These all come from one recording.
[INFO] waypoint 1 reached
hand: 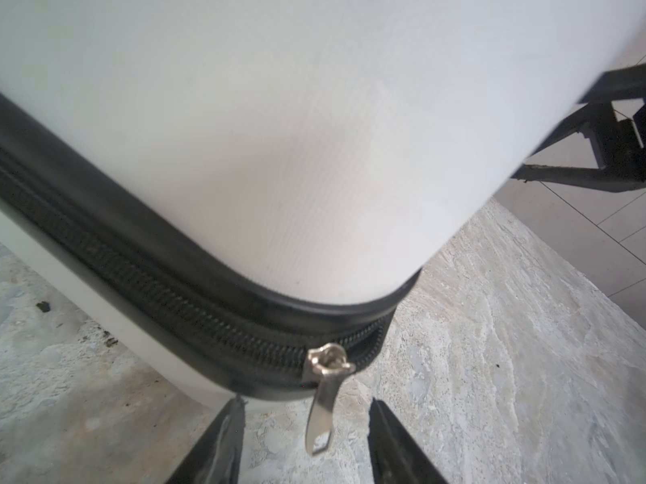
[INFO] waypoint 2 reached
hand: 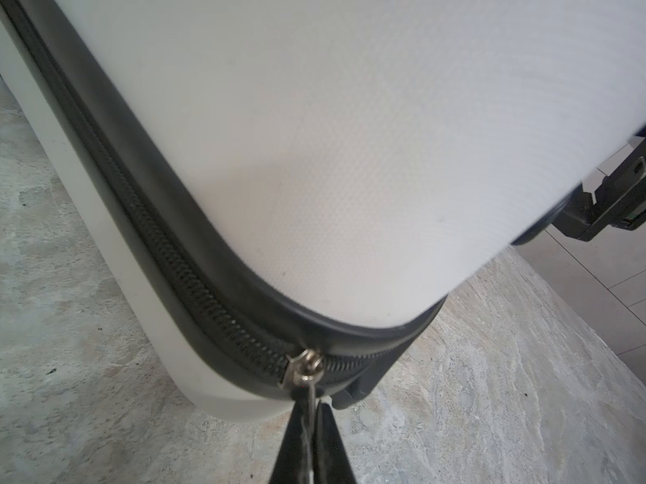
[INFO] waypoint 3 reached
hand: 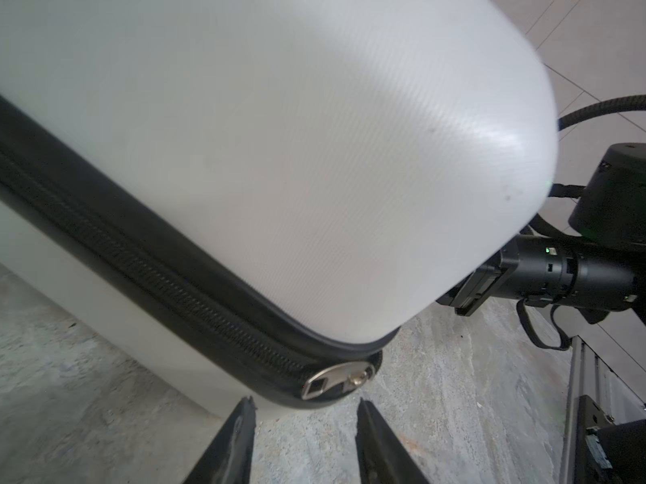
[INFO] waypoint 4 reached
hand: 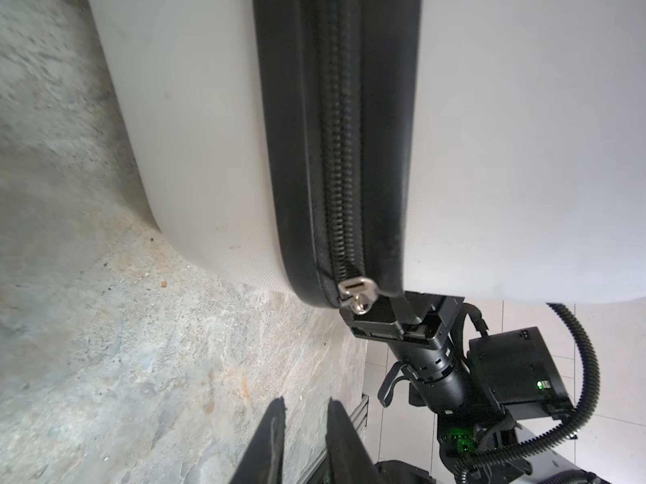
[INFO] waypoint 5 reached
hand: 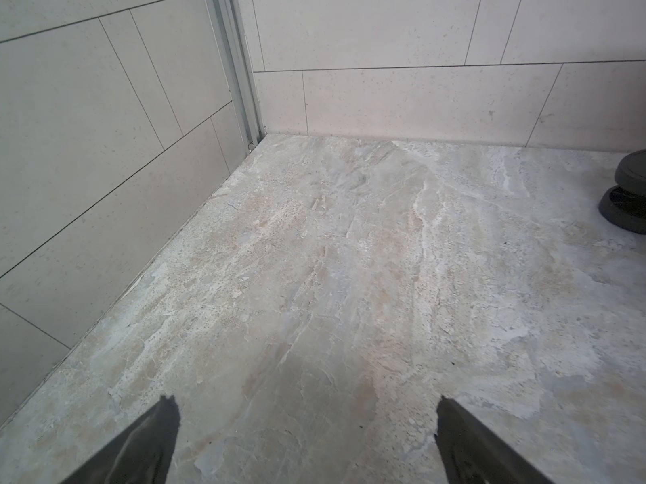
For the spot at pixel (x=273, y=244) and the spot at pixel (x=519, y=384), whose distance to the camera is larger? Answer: the spot at pixel (x=273, y=244)
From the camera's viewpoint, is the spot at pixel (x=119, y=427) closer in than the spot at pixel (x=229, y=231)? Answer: yes
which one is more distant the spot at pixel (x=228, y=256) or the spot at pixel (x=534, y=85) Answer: the spot at pixel (x=534, y=85)
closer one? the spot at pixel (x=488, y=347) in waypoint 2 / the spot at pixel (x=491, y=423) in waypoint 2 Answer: the spot at pixel (x=491, y=423) in waypoint 2
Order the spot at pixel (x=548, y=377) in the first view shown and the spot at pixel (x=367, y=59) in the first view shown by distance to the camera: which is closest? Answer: the spot at pixel (x=367, y=59) in the first view shown
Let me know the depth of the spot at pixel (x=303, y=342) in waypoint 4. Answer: 32.0 cm
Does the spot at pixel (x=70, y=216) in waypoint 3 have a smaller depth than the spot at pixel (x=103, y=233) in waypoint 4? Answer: yes
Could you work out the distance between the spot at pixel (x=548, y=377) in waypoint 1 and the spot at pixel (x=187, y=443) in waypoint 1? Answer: 33.6 cm
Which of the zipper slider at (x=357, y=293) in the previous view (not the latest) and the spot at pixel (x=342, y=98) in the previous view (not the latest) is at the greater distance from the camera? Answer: the zipper slider at (x=357, y=293) in the previous view (not the latest)
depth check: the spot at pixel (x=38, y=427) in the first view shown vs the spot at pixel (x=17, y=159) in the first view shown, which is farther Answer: the spot at pixel (x=38, y=427) in the first view shown
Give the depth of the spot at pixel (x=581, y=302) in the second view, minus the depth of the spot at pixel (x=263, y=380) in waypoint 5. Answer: 43.3 cm
